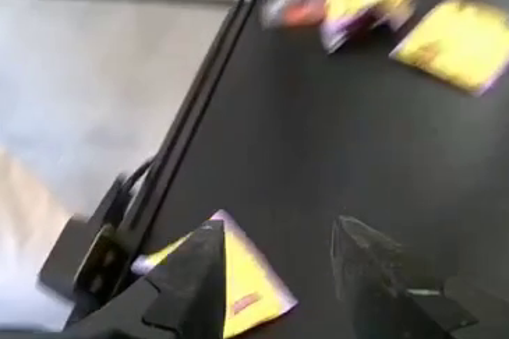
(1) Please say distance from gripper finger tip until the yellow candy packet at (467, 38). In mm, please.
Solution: 350 millimetres
